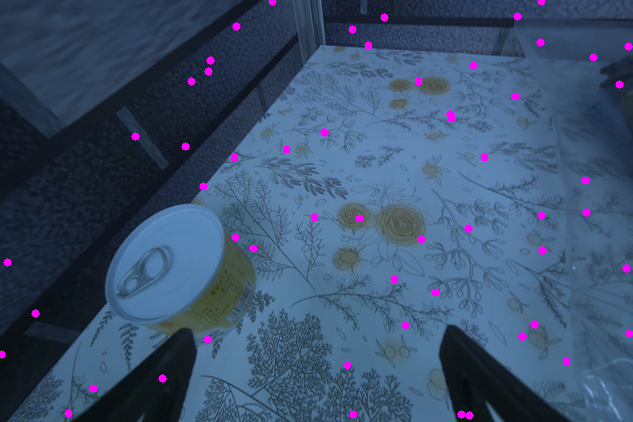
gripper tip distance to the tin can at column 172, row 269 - 104 mm
